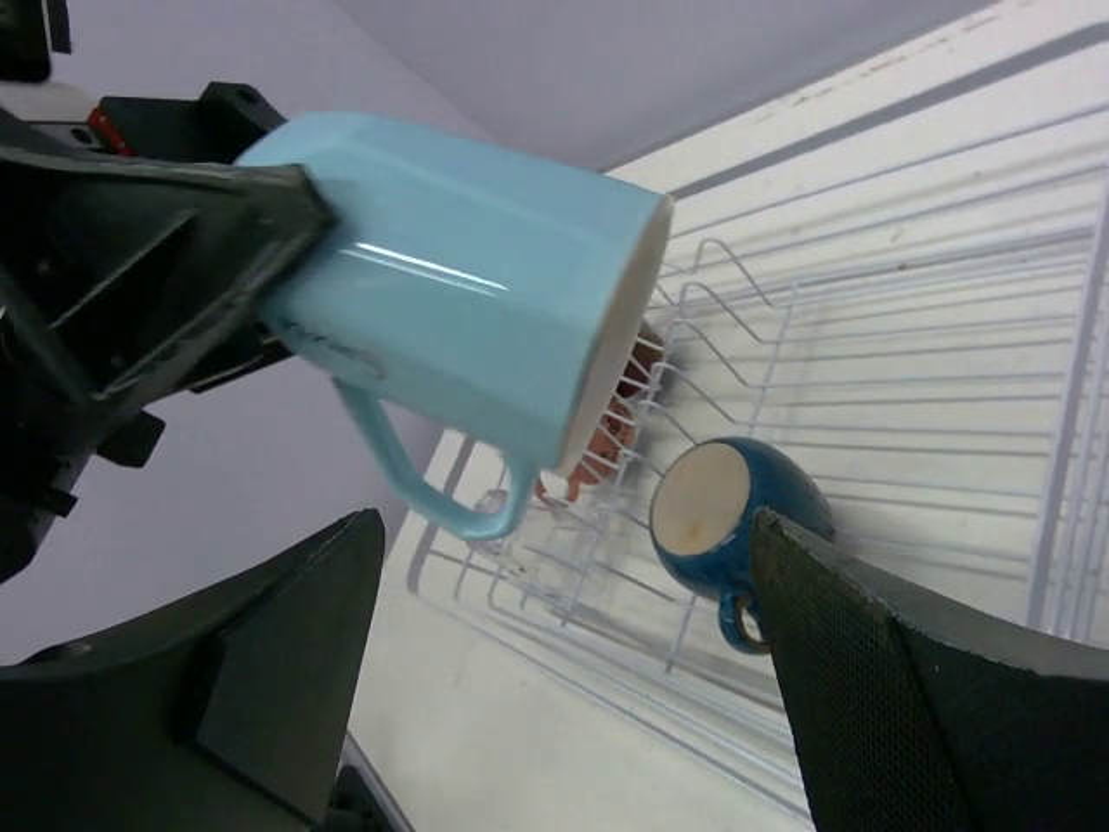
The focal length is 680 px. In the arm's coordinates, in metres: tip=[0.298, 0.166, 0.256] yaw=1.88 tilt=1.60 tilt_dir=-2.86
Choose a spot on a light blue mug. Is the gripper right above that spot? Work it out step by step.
Light blue mug: pixel (470, 279)
Spot straight below the gripper: (1024, 742)
Offset right in the picture ≈ 0.010 m, ignoring height (the point only appears left of the landing spot because of the viewpoint)
Offset up in the picture ≈ 0.041 m
Picture right, in the arm's axes = (cos(yaw), sin(yaw)) = (cos(1.88), sin(1.88)) = (-0.304, 0.953)
Picture up, in the arm's axes = (-sin(yaw), cos(yaw)) = (-0.953, -0.304)
Move = offset right × picture right + offset up × picture up = 0.010 × (-0.304, 0.953) + 0.041 × (-0.953, -0.304) = (-0.042, -0.003) m
Goal = tip + move = (0.298, 0.166) + (-0.042, -0.003) = (0.256, 0.163) m
Length of the move = √((-0.042)² + (-0.003)²) = 0.042 m
Lined up (within 0.02 m)? 0.042 ≥ 0.02, so no
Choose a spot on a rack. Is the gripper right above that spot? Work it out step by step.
Rack: pixel (901, 331)
Spot straight below the gripper: (1024, 742)
Offset right in the picture ≈ 0.028 m, ignoring height (the point only appears left of the landing spot because of the viewpoint)
Offset up in the picture ≈ 0.222 m
Picture right, in the arm's axes = (cos(yaw), sin(yaw)) = (cos(1.88), sin(1.88)) = (-0.304, 0.953)
Picture up, in the arm's axes = (-sin(yaw), cos(yaw)) = (-0.953, -0.304)
Move = offset right × picture right + offset up × picture up = 0.028 × (-0.304, 0.953) + 0.222 × (-0.953, -0.304) = (-0.220, -0.041) m
Goal = tip + move = (0.298, 0.166) + (-0.220, -0.041) = (0.078, 0.125) m
Length of the move = √((-0.220)² + (-0.041)²) = 0.224 m
Lined up (within 0.02 m)? 0.224 ≥ 0.02, so no
